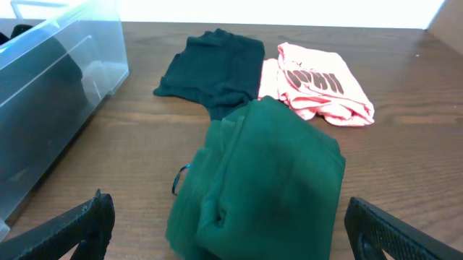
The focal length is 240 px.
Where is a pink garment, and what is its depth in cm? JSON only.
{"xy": [307, 79], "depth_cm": 32.2}
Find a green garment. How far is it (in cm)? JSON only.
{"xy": [253, 212], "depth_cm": 16.9}
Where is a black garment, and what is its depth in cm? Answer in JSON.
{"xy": [211, 76], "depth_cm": 36.5}
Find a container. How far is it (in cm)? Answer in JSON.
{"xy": [65, 67], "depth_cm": 24.7}
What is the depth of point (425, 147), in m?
0.305
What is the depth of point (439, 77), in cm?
42.6
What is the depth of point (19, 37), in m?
0.190
